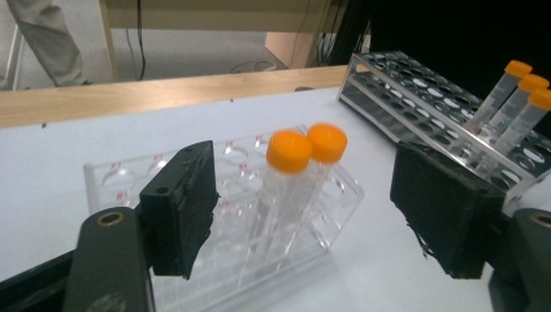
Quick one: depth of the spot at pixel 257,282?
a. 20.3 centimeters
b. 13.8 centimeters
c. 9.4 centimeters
a. 20.3 centimeters
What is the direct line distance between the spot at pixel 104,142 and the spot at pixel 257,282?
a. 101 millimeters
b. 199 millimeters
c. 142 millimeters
b. 199 millimeters
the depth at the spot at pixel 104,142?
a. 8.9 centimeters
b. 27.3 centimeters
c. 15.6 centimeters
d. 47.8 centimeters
b. 27.3 centimeters
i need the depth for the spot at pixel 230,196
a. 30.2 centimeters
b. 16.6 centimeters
b. 16.6 centimeters
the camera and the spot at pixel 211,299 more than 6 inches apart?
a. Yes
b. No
a. Yes
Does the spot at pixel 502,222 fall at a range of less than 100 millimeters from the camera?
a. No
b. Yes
b. Yes
